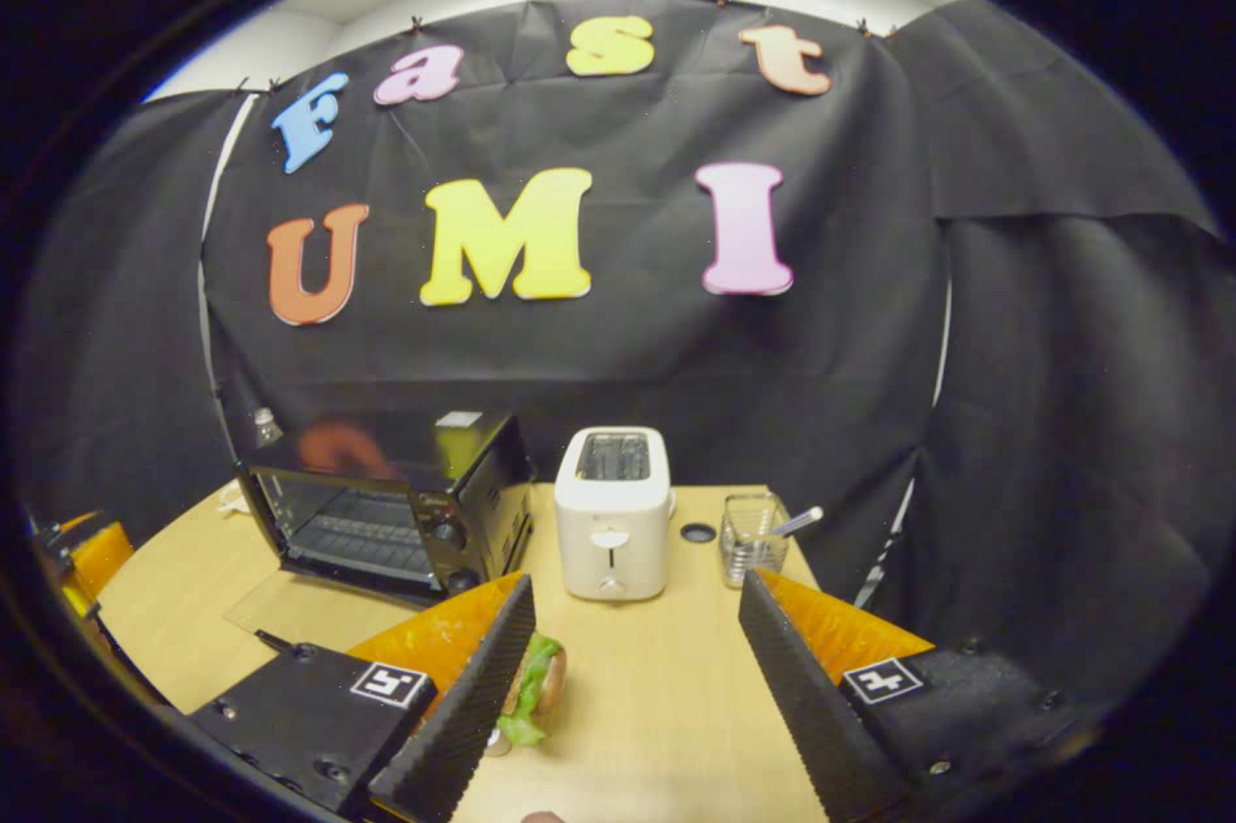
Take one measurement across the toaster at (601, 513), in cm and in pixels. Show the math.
True size ≈ 12.7 cm
Edges: (556, 513), (670, 513)
Size in pixels = 670 - 556 = 114 px
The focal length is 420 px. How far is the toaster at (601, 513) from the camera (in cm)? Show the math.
Depth = focal length · true size / size in pixels = 420 · 12.7 / 114 = 46.8 cm
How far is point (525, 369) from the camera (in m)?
0.838
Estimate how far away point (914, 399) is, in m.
0.759
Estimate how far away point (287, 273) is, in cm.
70.2
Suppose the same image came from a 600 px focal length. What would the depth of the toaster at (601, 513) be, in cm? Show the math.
Depth = focal length · true size / size in pixels = 600 · 12.7 / 114 = 66.8 cm
